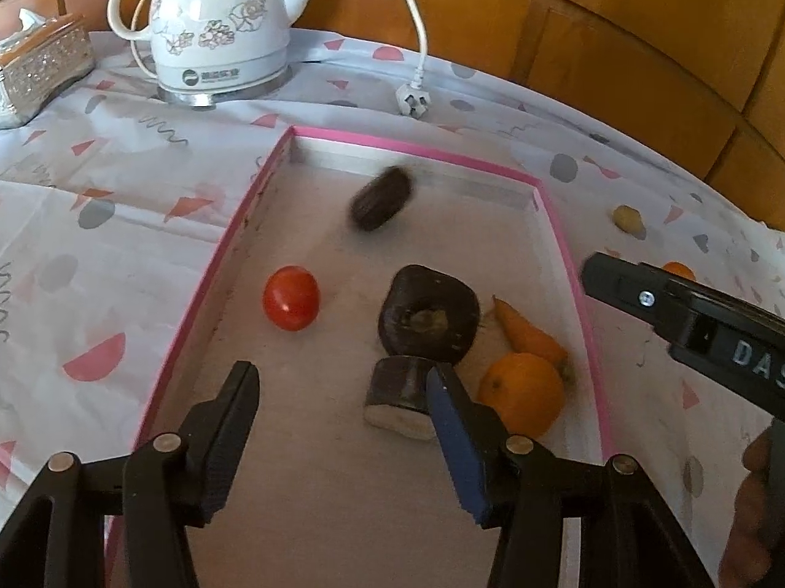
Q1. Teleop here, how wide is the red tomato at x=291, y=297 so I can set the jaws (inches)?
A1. 1.0 inches

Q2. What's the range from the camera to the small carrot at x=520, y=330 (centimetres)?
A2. 17.8 centimetres

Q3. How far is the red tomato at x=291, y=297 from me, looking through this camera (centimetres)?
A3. 16.1 centimetres

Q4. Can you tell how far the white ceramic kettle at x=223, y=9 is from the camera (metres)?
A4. 0.261 metres

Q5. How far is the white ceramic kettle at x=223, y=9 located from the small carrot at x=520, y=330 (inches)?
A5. 13.2 inches

